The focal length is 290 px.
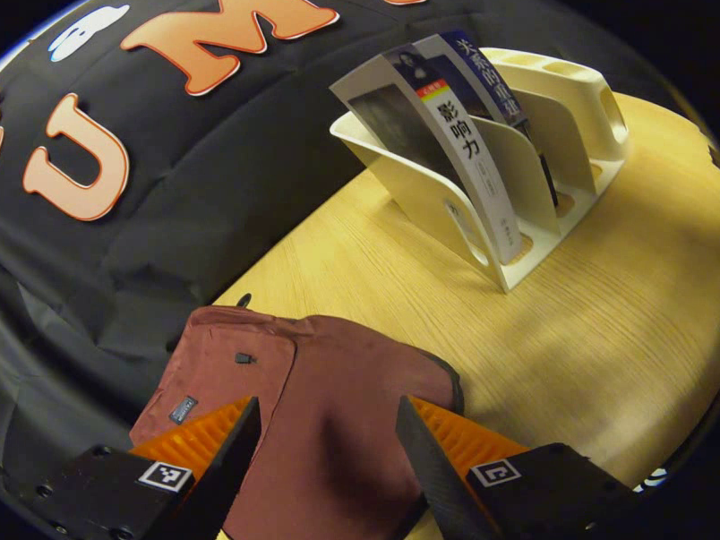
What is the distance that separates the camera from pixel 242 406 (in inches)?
4.55

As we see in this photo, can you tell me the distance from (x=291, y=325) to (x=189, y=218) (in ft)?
1.465

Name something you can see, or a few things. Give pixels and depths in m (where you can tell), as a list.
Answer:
- schoolbag [320, 426]: 0.208 m
- wooden table [597, 345]
- cream bookshelf [552, 139]

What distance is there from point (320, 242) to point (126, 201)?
1.507 feet

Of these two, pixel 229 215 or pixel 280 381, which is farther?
pixel 229 215

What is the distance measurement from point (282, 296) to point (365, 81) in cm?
42.1

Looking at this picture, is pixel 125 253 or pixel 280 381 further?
pixel 125 253

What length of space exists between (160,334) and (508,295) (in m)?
0.777

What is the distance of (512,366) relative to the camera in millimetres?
206

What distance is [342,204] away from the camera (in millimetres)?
619

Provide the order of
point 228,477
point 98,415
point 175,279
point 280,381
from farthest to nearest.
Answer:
1. point 175,279
2. point 98,415
3. point 280,381
4. point 228,477

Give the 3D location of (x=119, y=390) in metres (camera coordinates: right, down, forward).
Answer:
(-0.592, 0.339, 0.466)

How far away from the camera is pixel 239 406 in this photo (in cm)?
11.5

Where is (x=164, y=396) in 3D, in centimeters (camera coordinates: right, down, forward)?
(-29.8, 22.1, 32.8)

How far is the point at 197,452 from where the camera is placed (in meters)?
0.070

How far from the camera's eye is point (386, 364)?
221 millimetres

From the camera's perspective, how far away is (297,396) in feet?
0.799

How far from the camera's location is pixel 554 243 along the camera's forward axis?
0.251 meters
